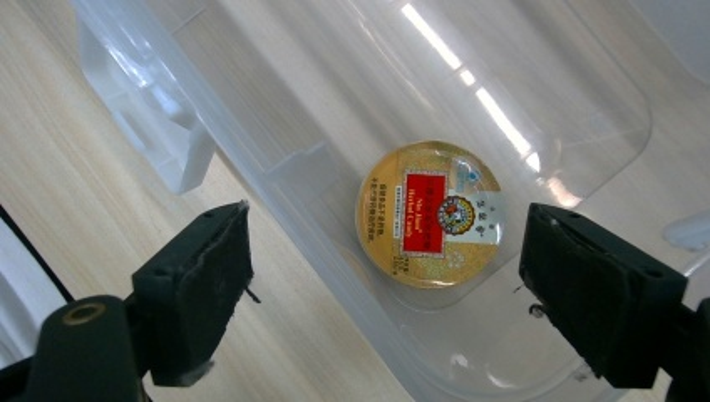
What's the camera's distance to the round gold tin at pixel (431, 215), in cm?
Around 17.1 centimetres.
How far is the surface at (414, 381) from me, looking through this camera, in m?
Around 0.192 metres.
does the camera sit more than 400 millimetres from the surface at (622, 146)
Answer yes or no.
No.
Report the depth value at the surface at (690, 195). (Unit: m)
Around 0.197 metres.
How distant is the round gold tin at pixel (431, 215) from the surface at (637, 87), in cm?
Around 14.2 centimetres.
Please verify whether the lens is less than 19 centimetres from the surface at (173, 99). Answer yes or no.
Yes.
